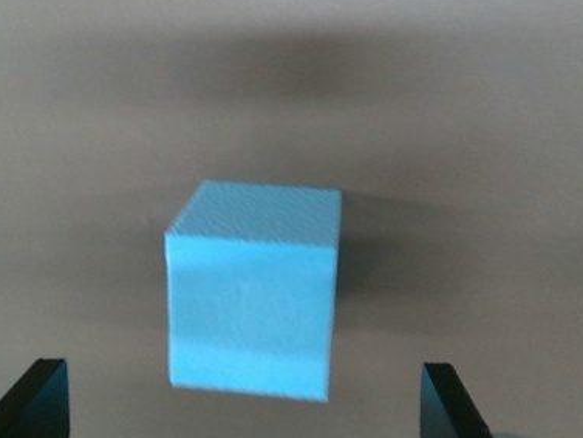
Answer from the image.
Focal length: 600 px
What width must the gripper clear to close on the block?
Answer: To fit around the block, the fingers should spread 5.8 cm.
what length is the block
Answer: The real-world length of the block comes to approximately 8.5 cm.
